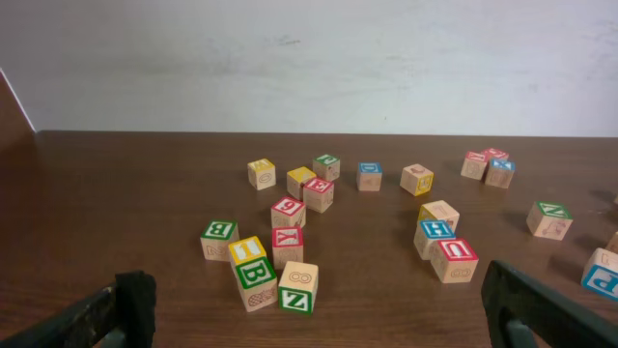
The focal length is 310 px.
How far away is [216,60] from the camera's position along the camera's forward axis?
55.4 cm

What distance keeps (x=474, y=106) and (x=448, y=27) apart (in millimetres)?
159

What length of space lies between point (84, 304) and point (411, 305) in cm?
27.5

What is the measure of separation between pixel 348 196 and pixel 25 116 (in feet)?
2.17

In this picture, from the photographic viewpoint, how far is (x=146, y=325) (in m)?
0.09

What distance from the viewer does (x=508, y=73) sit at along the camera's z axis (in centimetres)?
56.0

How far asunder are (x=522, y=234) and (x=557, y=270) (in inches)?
2.21

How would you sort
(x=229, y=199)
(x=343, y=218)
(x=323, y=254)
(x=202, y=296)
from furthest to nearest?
(x=229, y=199) → (x=343, y=218) → (x=323, y=254) → (x=202, y=296)

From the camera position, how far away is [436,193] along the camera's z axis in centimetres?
44.2

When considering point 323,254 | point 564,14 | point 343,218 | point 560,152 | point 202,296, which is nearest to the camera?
point 202,296

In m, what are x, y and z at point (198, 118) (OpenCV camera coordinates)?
(-0.217, -0.110, 0.612)

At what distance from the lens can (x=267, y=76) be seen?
56.8 centimetres

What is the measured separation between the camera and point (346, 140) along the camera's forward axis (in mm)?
598

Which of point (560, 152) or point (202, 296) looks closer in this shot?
point (202, 296)

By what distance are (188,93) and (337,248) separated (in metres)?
0.42

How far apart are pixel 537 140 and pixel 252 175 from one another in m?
0.55

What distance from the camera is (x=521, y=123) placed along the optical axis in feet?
2.00

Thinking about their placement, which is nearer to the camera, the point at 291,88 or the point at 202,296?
the point at 202,296

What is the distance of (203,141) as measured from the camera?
592 mm

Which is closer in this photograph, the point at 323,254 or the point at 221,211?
the point at 323,254

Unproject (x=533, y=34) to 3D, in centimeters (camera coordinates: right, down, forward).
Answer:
(38.0, -23.8, 52.6)

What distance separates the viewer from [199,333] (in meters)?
0.26

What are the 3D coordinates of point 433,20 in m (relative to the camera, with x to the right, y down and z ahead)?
(0.205, -0.255, 0.517)
